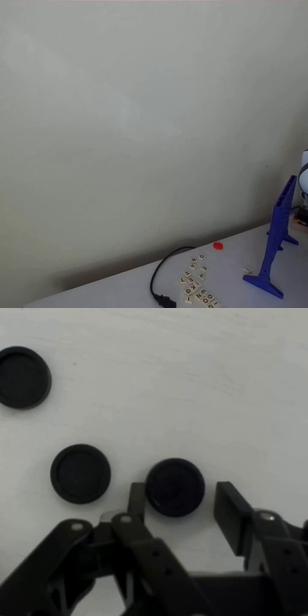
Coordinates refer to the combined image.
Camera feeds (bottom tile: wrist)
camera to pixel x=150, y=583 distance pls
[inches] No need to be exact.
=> Roughly 3 in
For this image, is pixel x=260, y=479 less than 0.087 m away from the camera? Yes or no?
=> No
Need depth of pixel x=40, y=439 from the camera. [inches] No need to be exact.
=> Roughly 6 in
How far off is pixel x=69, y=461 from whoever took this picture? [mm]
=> Roughly 164 mm
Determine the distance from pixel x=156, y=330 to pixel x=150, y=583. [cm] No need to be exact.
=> Roughly 13 cm
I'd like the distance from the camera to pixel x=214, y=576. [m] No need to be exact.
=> Roughly 0.10 m
